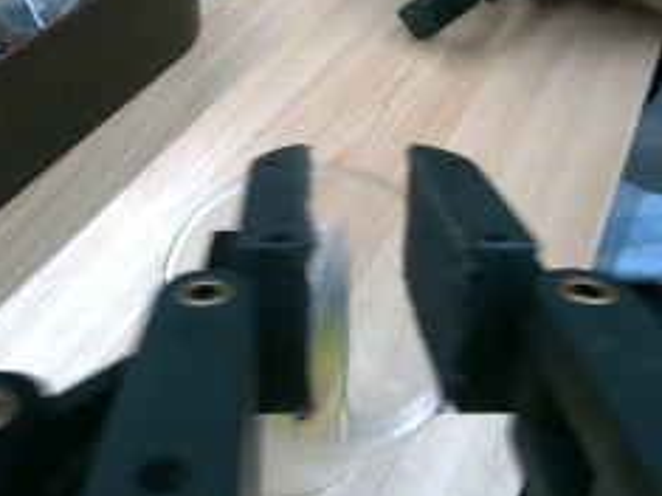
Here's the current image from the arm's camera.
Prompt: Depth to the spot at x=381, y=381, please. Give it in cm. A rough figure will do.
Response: 22 centimeters

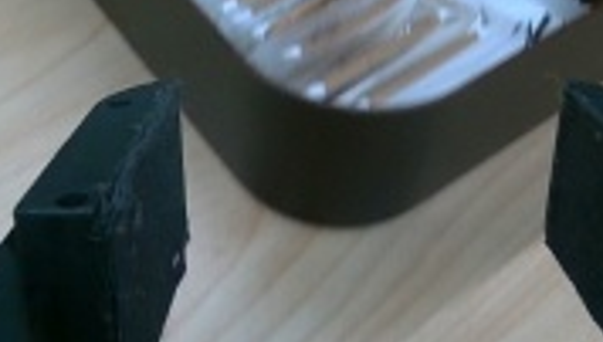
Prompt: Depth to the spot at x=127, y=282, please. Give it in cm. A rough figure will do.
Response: 8 centimeters

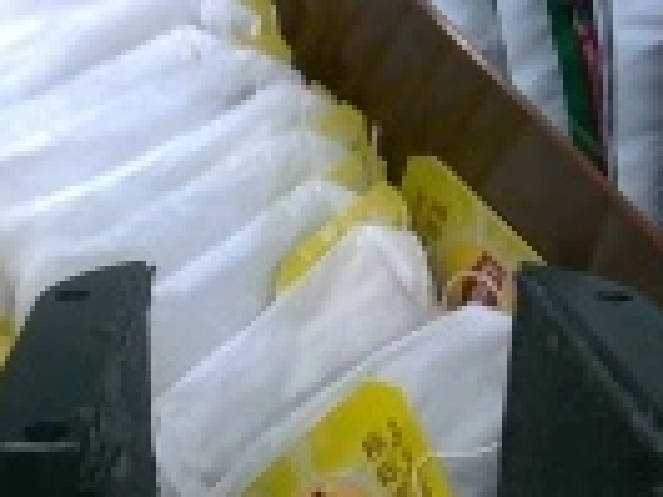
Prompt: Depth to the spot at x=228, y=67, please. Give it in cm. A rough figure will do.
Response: 16 centimeters

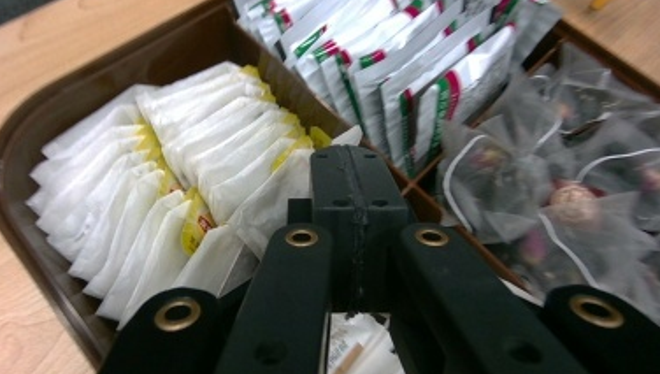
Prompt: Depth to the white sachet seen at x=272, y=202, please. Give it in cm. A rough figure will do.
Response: 17 centimeters

